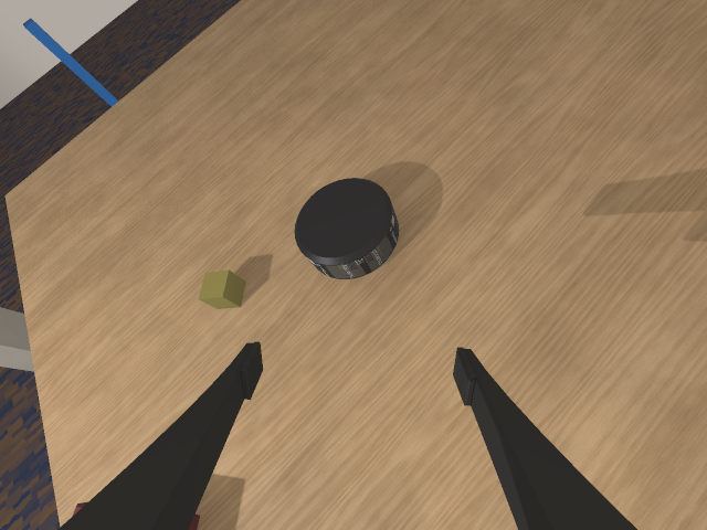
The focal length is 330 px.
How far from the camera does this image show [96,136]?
22.25 inches

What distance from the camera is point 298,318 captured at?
0.275 meters

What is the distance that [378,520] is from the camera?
195 millimetres

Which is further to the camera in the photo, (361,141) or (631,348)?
(361,141)

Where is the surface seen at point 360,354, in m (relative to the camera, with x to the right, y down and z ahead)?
(0.005, 0.067, 0.244)

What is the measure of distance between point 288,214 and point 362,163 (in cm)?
9.1

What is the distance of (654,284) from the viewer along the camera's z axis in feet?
0.672

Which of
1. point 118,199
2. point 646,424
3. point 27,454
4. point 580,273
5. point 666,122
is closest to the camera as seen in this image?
point 646,424

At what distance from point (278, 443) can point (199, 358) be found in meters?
0.109

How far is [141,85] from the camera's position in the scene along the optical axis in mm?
602

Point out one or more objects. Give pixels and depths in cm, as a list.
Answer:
- can (347, 229): 25.6 cm
- block (222, 289): 28.1 cm

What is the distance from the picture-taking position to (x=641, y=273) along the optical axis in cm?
21.0

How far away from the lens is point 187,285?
334 millimetres

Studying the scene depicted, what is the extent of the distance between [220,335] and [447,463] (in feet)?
0.682

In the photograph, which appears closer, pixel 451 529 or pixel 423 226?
pixel 451 529

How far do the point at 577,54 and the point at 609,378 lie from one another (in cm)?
29.5

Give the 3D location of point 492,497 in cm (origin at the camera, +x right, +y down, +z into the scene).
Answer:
(7.8, 13.0, 18.3)

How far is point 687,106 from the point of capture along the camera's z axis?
0.821 ft
